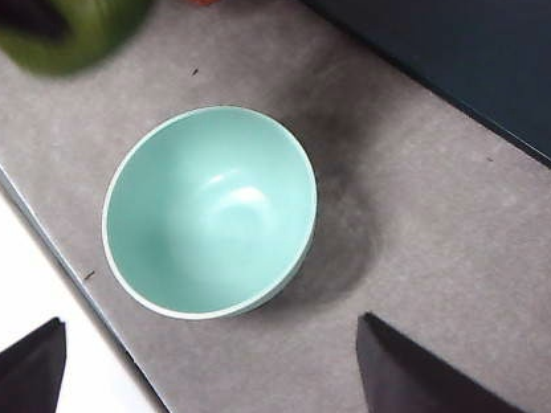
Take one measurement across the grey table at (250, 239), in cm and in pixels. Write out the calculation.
True size: about 24.1 cm
Endpoints: (118, 332), (445, 103)
Apparent size = sqrt((445 - 118)^2 + (332 - 103)^2) = 399 px
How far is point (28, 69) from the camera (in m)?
0.192
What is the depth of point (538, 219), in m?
0.315
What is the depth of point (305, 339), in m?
0.332
